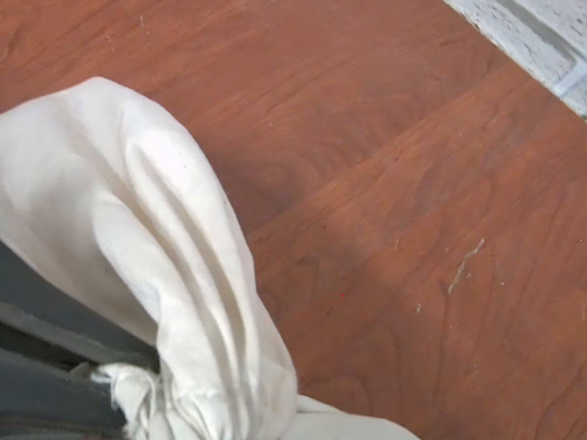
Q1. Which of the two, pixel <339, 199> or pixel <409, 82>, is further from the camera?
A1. pixel <409, 82>

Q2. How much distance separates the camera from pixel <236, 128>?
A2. 38.8 centimetres

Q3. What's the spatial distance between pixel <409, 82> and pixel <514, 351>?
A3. 21.7 centimetres

